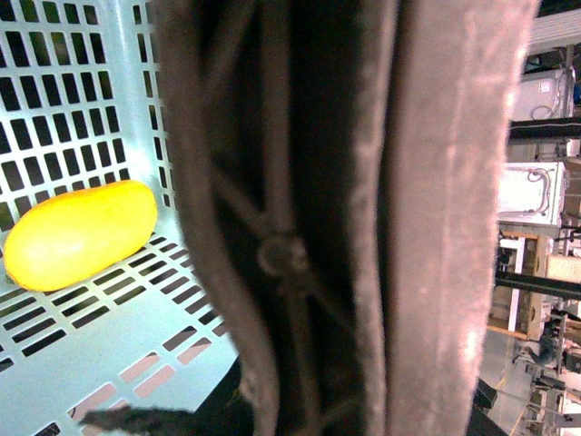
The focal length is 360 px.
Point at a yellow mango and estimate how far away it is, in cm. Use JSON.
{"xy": [83, 231], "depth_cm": 25.6}
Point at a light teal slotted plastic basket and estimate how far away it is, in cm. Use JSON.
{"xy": [133, 336], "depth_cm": 23.7}
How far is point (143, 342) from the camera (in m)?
0.23
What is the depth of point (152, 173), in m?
0.31
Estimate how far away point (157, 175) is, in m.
0.31
